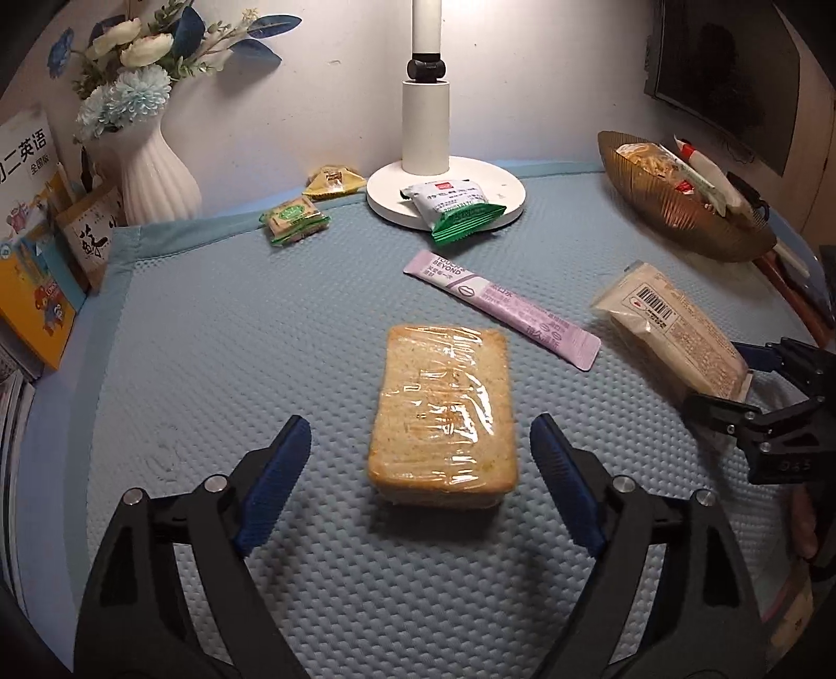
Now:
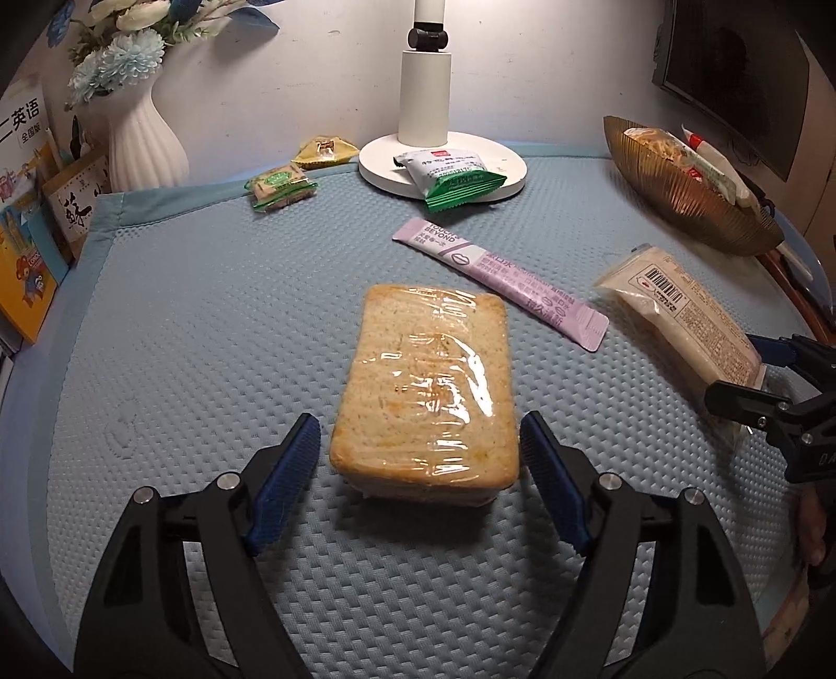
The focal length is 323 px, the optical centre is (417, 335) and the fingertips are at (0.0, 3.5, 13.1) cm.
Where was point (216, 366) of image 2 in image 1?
[251, 396]
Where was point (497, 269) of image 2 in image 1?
[499, 299]
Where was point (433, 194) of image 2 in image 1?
[439, 229]
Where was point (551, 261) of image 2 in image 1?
[548, 286]
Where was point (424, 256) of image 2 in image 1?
[433, 288]
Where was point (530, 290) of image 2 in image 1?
[529, 318]
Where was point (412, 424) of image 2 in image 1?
[431, 444]
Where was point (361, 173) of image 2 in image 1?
[370, 205]
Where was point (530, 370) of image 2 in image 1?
[530, 390]
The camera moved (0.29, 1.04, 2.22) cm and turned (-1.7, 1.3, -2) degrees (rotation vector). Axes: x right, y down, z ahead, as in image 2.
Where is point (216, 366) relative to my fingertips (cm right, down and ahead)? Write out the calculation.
In image 1: (251, 396)
Lens distortion: too large to triangulate
Depth by eye ≈ 13.9 cm
Right of the camera ≈ -10.1 cm
Down from the camera ≈ 1.6 cm
From the fingertips = (right, down, depth) - fingertips = (-10.1, 1.6, 13.9) - (0.0, 3.5, 13.1) = (-10.1, -1.9, 0.8) cm
Is that point where the fingertips would close? no
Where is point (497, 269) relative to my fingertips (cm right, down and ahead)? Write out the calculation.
In image 1: (499, 299)
Lens distortion: too large to triangulate
Depth by eye ≈ 17.4 cm
Right of the camera ≈ 4.5 cm
Down from the camera ≈ -3.7 cm
From the fingertips = (right, down, depth) - fingertips = (4.5, -3.7, 17.4) - (0.0, 3.5, 13.1) = (4.5, -7.2, 4.3) cm
Is that point where the fingertips would close? no
